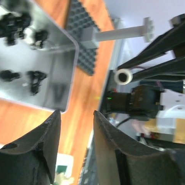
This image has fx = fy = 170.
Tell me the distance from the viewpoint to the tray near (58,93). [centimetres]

26.0 cm.

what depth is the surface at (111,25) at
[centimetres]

53.1 cm.

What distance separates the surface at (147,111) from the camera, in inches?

16.7 in.

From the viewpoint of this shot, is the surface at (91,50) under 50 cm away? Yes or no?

Yes.

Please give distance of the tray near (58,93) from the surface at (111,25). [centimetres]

36.2 cm.

